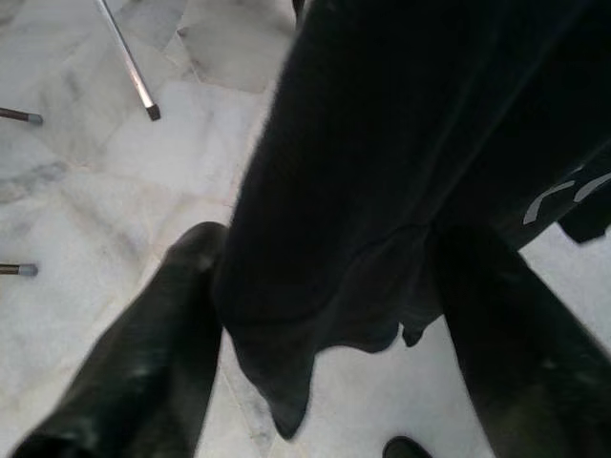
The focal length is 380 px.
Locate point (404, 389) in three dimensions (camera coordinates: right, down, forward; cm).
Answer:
(16.4, 26.7, 63.3)

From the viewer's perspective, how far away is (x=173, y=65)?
977mm

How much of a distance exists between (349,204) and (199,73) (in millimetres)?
1011

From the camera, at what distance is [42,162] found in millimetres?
904

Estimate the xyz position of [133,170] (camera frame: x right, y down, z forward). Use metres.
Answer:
(-0.390, -0.131, 0.867)

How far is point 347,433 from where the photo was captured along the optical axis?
0.619m

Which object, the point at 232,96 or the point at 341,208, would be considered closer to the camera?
the point at 341,208

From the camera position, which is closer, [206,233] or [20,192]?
[206,233]

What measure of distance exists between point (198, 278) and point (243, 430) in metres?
0.673

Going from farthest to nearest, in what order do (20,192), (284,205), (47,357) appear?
(20,192)
(47,357)
(284,205)

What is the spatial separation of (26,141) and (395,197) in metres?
1.130

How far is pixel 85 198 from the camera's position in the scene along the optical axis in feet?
2.797

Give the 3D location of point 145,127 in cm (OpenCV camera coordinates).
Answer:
(-38.0, -24.0, 90.9)

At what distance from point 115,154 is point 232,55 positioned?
375 mm

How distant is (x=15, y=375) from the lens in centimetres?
72.8

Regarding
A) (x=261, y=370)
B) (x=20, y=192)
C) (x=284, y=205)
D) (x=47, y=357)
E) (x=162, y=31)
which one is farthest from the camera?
(x=162, y=31)

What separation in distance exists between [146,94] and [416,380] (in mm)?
825

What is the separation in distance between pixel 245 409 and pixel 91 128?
743mm

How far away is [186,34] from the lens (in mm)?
1016

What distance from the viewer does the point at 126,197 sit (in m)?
0.843

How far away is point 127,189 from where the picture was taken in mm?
850

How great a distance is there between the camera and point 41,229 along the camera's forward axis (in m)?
0.836

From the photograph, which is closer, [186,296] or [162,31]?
[186,296]
